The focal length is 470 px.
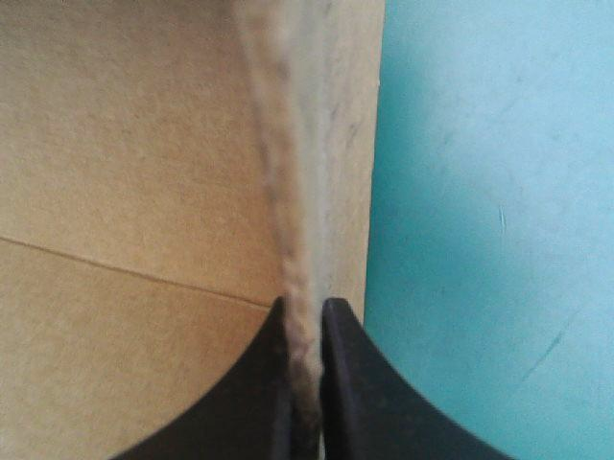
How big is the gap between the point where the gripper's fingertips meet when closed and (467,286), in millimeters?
108

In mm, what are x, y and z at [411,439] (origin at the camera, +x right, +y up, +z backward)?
(14, -31, -64)

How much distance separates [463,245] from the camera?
206 mm

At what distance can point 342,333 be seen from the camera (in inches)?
3.86

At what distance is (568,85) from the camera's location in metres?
0.19

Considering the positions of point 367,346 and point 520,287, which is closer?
point 367,346

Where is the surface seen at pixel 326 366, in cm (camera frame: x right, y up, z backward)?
(0.4, -3.3, -9.8)

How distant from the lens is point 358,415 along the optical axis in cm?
7.0

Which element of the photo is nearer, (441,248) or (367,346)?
(367,346)

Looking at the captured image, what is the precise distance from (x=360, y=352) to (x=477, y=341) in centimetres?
13.4

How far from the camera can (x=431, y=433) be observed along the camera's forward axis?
0.216ft

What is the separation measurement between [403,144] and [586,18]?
0.279ft

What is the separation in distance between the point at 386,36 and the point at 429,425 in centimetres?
18.1

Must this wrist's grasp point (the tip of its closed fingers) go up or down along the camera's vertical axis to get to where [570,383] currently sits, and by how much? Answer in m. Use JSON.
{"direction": "down", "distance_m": 0.040}

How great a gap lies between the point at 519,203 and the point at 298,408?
145 millimetres

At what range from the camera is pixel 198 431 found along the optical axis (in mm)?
65

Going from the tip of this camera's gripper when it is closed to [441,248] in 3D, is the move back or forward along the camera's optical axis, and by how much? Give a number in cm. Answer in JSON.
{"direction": "forward", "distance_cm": 8.7}

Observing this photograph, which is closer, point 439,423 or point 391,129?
point 439,423

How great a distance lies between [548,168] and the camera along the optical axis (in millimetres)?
196

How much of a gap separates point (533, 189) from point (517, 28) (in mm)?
67

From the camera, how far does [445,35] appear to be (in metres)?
0.20

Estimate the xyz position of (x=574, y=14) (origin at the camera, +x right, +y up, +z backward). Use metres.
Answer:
(0.106, 0.077, -0.190)

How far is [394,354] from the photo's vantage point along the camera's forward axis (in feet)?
0.71

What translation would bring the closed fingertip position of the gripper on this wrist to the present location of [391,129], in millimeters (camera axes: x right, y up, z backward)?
(37, 67, -91)
